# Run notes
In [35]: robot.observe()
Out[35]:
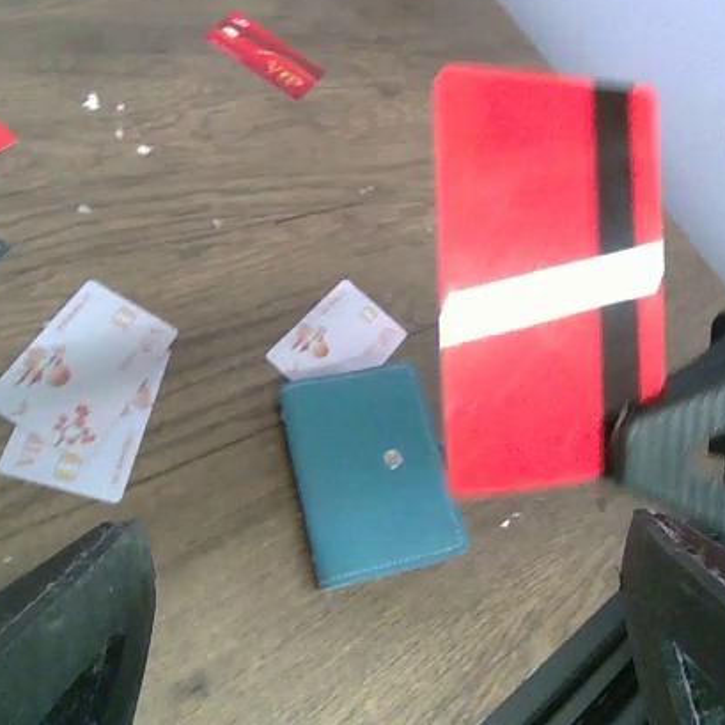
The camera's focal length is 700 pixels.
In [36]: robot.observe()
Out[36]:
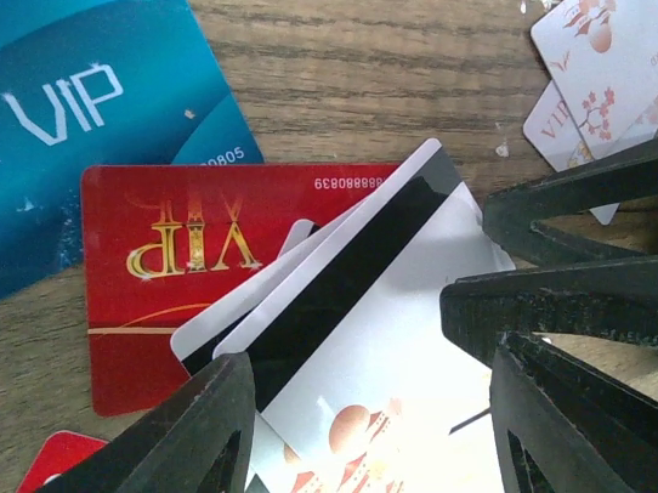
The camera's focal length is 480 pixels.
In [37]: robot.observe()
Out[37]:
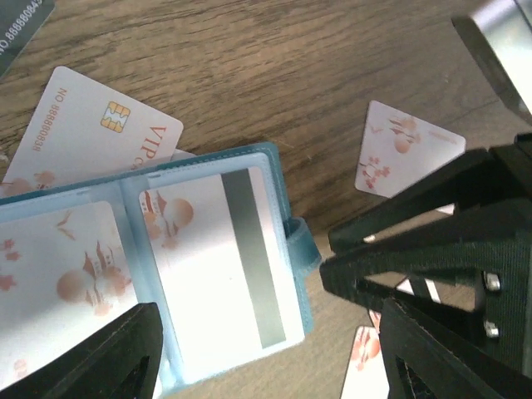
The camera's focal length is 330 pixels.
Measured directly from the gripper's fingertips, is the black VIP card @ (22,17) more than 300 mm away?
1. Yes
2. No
2.
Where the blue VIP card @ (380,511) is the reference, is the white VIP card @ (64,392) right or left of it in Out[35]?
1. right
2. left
2.
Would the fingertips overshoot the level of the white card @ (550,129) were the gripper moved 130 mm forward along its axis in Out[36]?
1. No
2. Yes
2.
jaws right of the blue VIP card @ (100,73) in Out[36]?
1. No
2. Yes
2.
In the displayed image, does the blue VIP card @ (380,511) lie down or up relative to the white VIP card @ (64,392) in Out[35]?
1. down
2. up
1.
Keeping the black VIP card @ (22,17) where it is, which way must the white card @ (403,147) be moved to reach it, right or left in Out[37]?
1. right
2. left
2.
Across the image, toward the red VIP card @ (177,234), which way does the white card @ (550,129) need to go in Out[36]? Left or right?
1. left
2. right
1.
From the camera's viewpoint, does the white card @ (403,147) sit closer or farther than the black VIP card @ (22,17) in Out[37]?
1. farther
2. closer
1.
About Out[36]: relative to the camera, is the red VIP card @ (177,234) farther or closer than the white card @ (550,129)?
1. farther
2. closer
2.
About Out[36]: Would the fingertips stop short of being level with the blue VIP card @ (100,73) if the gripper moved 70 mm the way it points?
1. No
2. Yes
1.
